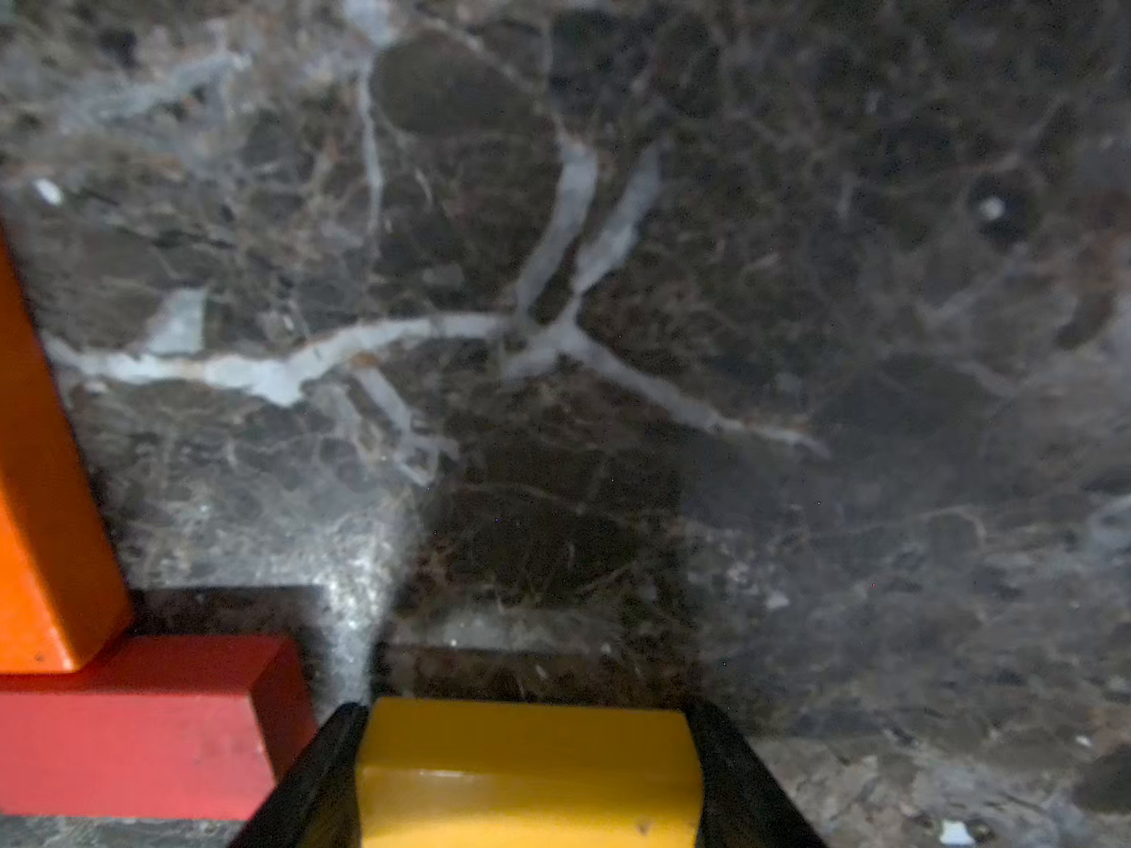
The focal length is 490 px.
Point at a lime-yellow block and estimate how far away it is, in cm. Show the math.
Pixel: (487, 787)
Edge pixels: (357, 784), (701, 784)
Size in the image = 701 - 357 = 344 px
True size ≈ 5.9 cm
Distance from the camera = focal length * true size / size in the image = 490 * 5.9 / 344 = 8.4 cm
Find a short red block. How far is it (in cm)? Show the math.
Pixel: (173, 733)
Edge pixels: (127, 639), (127, 817)
Size in the image = 817 - 639 = 178 px
True size ≈ 3.2 cm
Distance from the camera = focal length * true size / size in the image = 490 * 3.2 / 178 = 8.8 cm
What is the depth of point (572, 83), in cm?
6.5
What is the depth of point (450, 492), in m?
0.09
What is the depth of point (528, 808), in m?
0.08
